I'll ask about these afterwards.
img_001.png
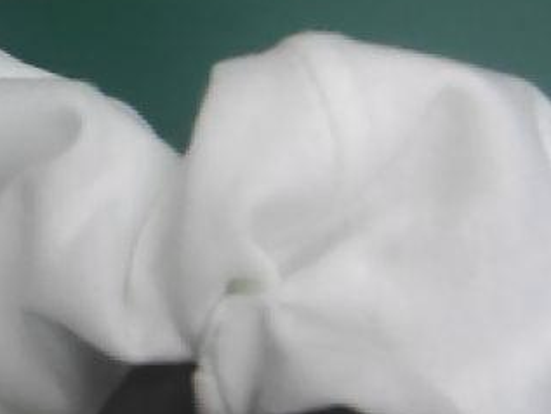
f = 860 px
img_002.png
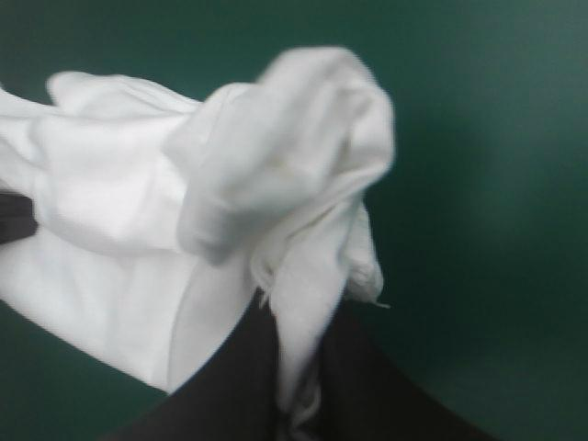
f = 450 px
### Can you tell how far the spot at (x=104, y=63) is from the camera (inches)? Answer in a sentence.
It's about 9.7 in away.

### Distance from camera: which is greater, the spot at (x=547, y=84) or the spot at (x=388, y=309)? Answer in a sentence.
It would be the spot at (x=388, y=309).

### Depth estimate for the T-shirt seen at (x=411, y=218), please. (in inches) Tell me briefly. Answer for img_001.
4.1 in.

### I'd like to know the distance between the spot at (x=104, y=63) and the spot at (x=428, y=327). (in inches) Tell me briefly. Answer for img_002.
Roughly 8.2 in.

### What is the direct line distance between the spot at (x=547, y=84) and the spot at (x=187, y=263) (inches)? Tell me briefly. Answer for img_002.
Approximately 5.1 in.

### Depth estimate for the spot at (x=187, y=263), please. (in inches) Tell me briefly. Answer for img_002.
6.2 in or so.

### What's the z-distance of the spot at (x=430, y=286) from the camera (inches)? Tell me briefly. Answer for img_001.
Roughly 4.0 in.

